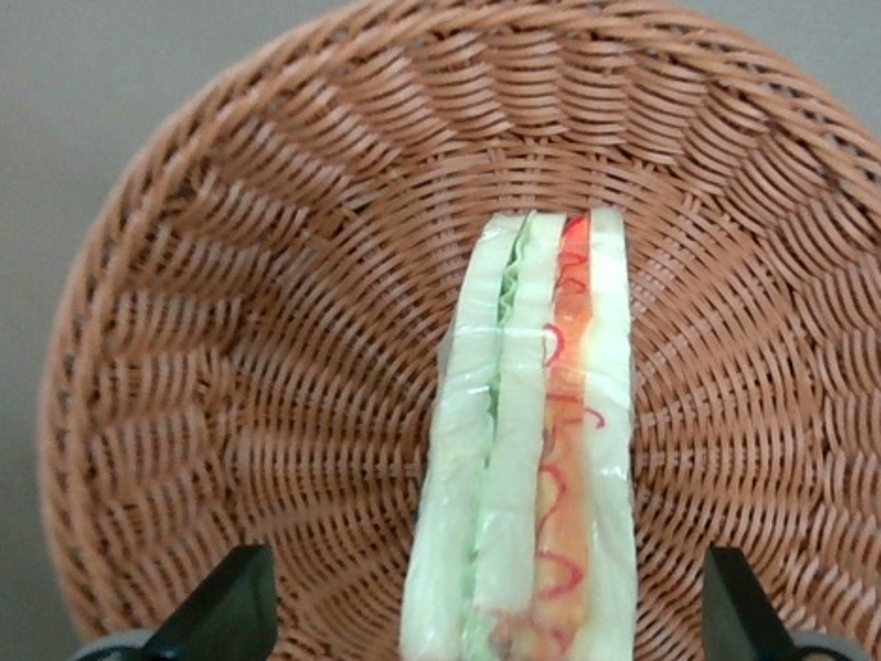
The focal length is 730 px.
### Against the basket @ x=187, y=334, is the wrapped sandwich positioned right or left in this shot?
right

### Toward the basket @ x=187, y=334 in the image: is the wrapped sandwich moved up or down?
up

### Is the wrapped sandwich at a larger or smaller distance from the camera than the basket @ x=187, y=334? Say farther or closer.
closer

